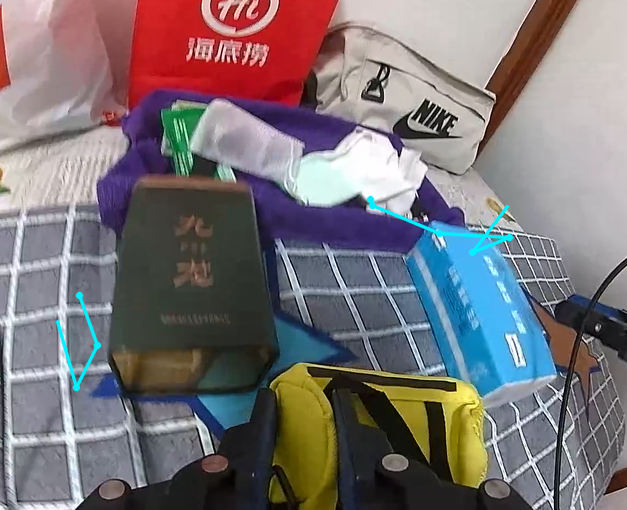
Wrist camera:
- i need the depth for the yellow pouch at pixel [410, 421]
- 124 mm
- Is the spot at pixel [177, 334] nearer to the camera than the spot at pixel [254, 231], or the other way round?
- the spot at pixel [177, 334]
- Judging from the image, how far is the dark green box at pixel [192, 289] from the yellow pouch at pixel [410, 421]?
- 113 mm
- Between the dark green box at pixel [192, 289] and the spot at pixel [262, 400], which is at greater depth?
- the dark green box at pixel [192, 289]
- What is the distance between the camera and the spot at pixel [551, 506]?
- 177 mm
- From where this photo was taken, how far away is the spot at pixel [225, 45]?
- 332 mm
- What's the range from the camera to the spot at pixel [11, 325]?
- 146 mm
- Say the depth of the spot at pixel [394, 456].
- 72 mm
